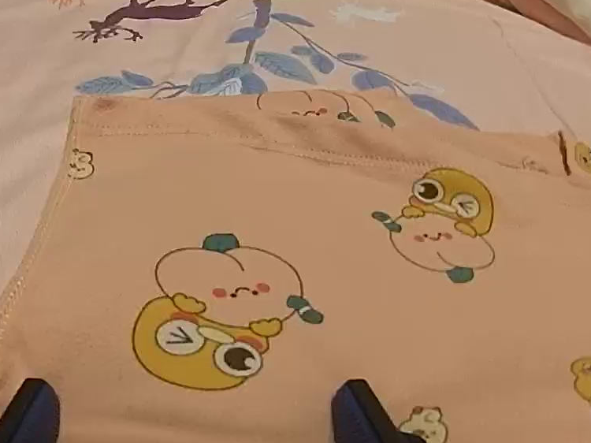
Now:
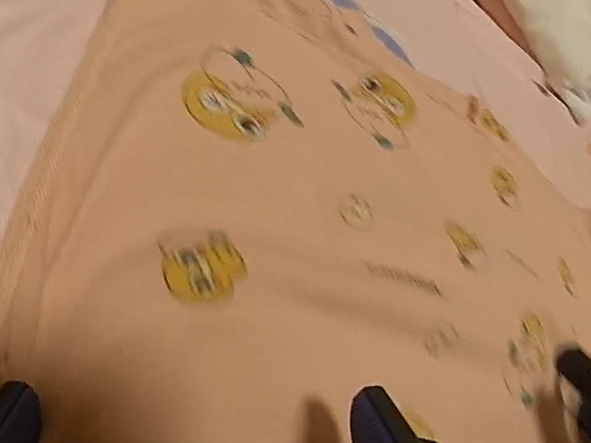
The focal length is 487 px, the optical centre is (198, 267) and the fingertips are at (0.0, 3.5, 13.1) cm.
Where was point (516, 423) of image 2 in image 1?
out of view
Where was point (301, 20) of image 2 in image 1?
[304, 137]
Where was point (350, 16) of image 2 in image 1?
[377, 97]
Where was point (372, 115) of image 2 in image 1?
[436, 238]
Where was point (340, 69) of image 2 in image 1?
[377, 187]
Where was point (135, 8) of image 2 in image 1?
[74, 212]
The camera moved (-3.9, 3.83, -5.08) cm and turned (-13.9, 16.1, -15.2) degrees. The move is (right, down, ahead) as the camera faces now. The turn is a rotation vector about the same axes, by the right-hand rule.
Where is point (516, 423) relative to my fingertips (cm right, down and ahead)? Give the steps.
In image 1: out of view, so can't triangulate
Depth by eye ≈ 16.8 cm
Right of the camera ≈ 13.7 cm
Down from the camera ≈ 6.7 cm
From the fingertips = (right, down, depth) - fingertips = (13.7, 6.7, 16.8) - (0.0, 3.5, 13.1) = (13.7, 3.2, 3.7) cm
Is that point where the fingertips would close? no
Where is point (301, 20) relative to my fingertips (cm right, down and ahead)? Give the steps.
In image 1: (304, 137)
Lens distortion: too large to triangulate
Depth by eye ≈ 23.5 cm
Right of the camera ≈ 5.6 cm
Down from the camera ≈ -13.4 cm
From the fingertips = (right, down, depth) - fingertips = (5.6, -13.4, 23.5) - (0.0, 3.5, 13.1) = (5.6, -16.9, 10.4) cm
Is that point where the fingertips would close? no
